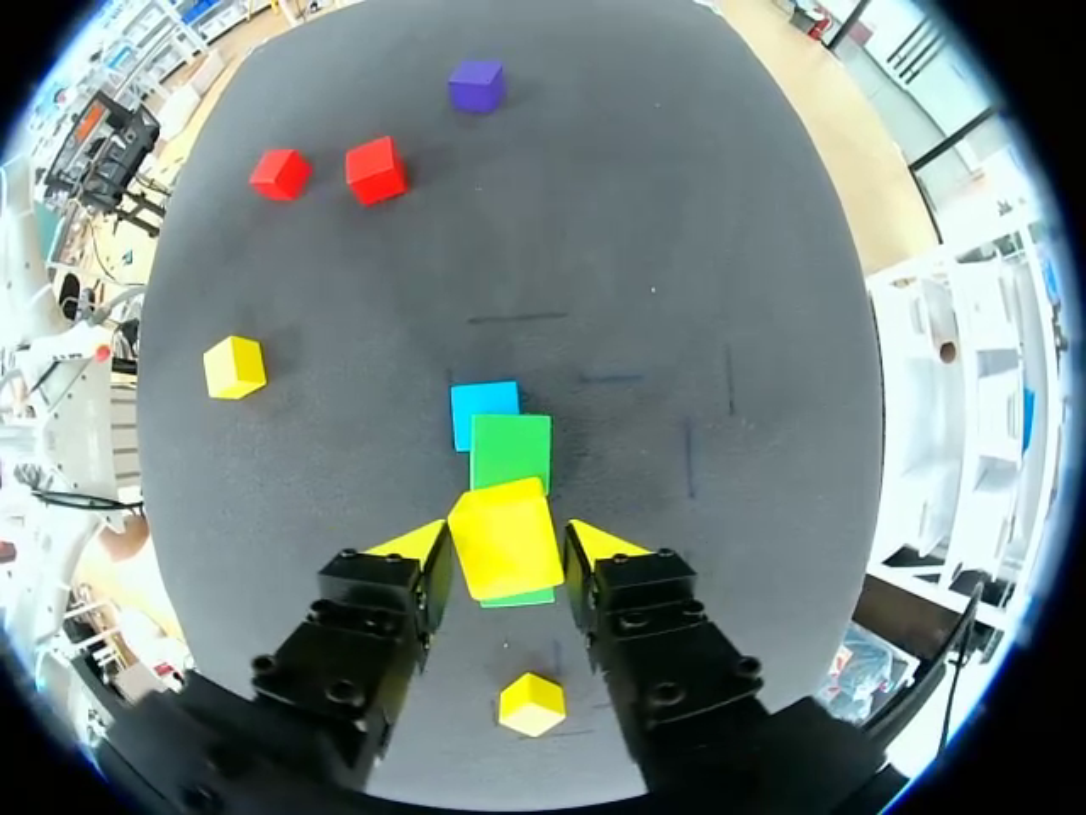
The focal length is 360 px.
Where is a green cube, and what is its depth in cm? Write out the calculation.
Location: (511, 445)
Edges: (470, 451), (548, 454)
Apparent span = sqrt((548 - 470)^2 + (454 - 451)^2) = 78 px
True span: about 2.9 cm
Depth = focal length * true span / apparent span = 360 * 2.9 / 78 = 13.4 cm
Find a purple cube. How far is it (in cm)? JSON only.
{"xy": [465, 92], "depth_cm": 17.8}
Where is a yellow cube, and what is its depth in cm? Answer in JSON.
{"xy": [231, 364], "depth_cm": 16.1}
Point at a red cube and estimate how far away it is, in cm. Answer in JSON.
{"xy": [375, 165], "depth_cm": 16.7}
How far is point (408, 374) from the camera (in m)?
0.190
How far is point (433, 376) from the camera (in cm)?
19.0
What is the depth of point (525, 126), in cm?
19.6
